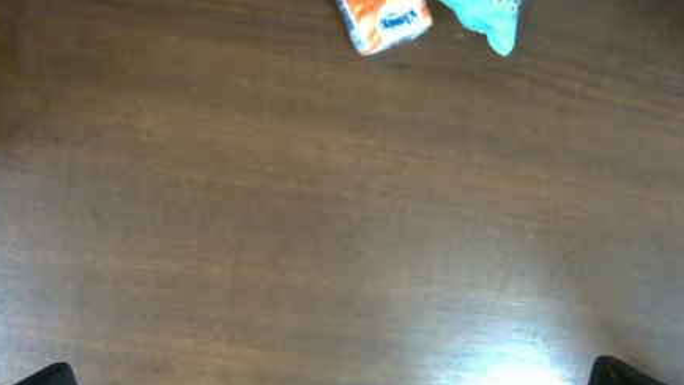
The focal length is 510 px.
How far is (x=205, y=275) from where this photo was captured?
37.5 cm

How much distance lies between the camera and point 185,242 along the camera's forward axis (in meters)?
0.370

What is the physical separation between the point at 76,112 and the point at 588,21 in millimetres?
388

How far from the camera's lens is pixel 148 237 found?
0.366 metres

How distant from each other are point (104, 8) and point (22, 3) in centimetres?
5.2

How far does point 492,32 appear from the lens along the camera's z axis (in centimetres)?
36.5

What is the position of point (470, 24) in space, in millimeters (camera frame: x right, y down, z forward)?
(90, -118, 363)

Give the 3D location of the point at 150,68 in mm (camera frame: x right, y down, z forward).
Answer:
(-133, -86, 356)

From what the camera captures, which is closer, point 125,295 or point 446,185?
point 125,295

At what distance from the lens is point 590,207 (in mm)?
421

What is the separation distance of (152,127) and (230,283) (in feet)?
0.413

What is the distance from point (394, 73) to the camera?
1.259ft

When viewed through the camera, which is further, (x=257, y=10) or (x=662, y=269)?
(x=662, y=269)

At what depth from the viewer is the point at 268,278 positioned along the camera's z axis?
383mm

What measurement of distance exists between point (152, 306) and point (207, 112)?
147 millimetres

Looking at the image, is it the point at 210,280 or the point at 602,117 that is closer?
the point at 210,280

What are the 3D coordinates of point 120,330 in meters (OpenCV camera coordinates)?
(-0.162, 0.101, 0.369)

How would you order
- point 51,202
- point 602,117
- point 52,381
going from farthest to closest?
point 602,117, point 51,202, point 52,381

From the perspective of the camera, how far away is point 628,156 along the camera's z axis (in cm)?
42.2

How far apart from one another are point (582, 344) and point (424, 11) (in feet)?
0.994

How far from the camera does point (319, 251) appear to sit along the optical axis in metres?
0.387

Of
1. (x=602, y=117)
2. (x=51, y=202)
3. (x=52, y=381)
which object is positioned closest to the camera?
(x=52, y=381)

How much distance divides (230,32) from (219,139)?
0.248 feet
